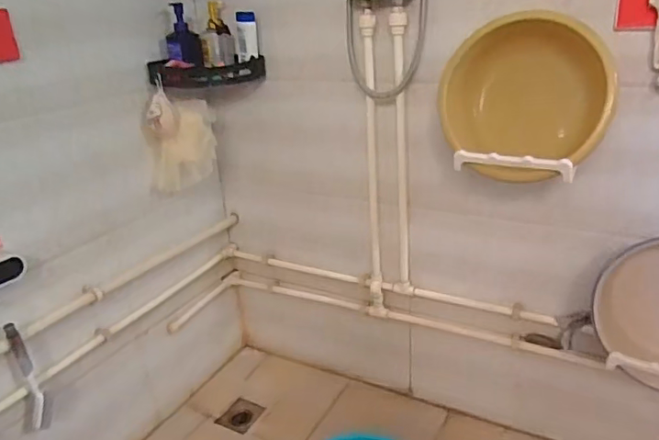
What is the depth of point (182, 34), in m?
1.27
